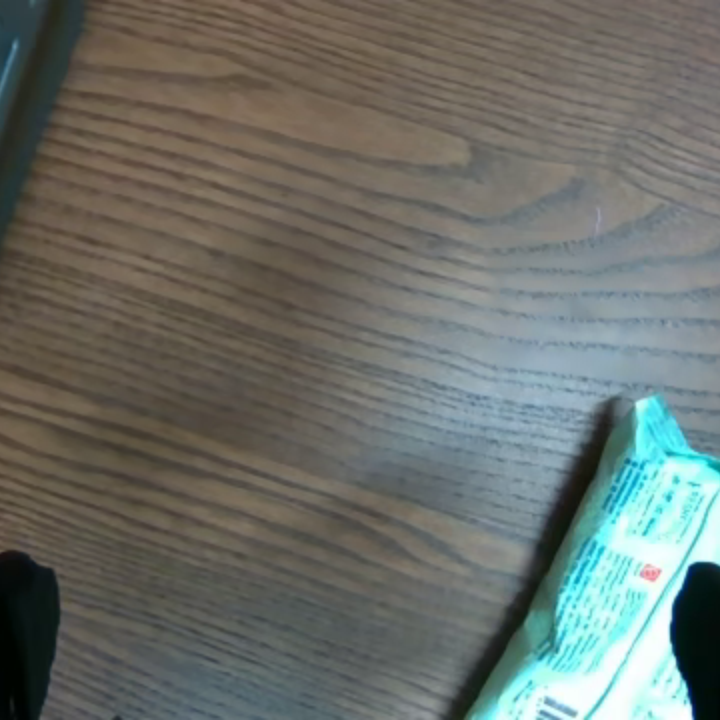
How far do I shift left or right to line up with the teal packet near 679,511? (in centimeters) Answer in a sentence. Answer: The lateral move that lines the hand up with the teal packet near 679,511 is 9.2 cm to the right.
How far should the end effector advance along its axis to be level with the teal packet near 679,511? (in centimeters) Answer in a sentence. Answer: The along-axis distance from the fingertips to the teal packet near 679,511 works out to 7.6 cm.
